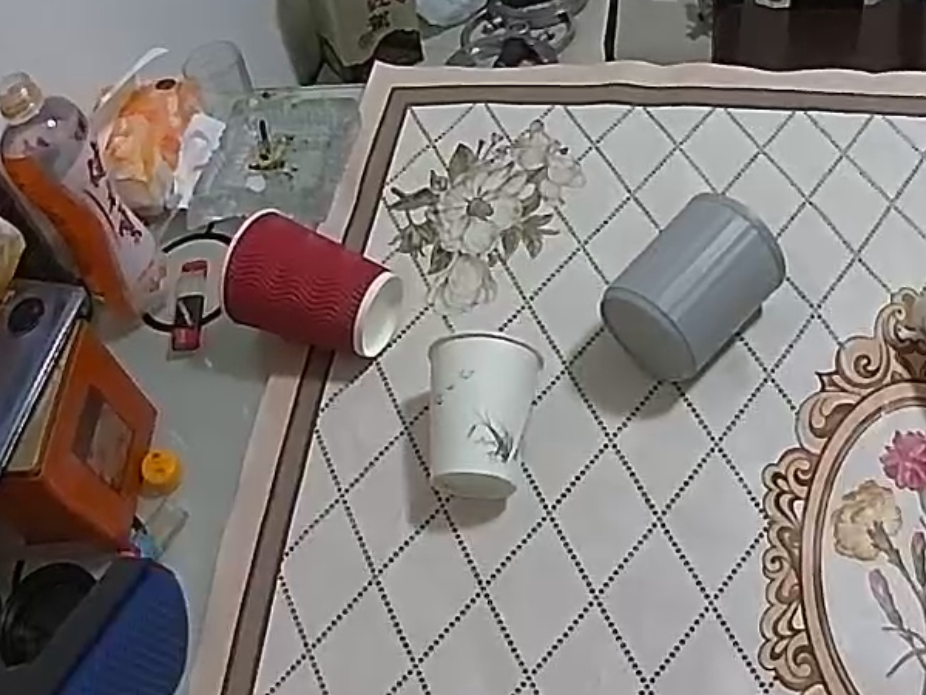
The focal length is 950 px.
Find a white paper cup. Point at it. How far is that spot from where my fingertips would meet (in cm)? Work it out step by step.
Where the fingertips would meet: at (565, 531), depth ≈ 13.1 cm
White paper cup: at (476, 411), depth ≈ 56.2 cm
Forward = object depth - fingertip depth = 56.2 - 13.1 = 43.1 cm
Right of the fingertips ≈ -5.4 cm
Down from the fingertips ≈ 4.1 cm
Straight-line distance = sqrt(forward^2 + right^2 + down^2) = sqrt(43.1^2 + (-5.4)^2 + 4.1^2) = 43.6 cm
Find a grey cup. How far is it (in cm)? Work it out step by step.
Pixel: (693, 286)
Edge pixels: (629, 356), (760, 219)
Apparent size = sqrt((760 - 629)^2 + (356 - 219)^2) = 190 px
True size ≈ 12.4 cm
Distance from the camera = focal length * true size / apparent size = 950 * 12.4 / 190 = 62.0 cm
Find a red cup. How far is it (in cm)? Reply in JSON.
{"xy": [309, 281], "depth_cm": 62.1}
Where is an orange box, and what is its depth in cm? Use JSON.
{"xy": [84, 453], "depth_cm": 54.4}
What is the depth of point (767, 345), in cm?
64.0
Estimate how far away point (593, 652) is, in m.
0.521
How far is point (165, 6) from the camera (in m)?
0.929
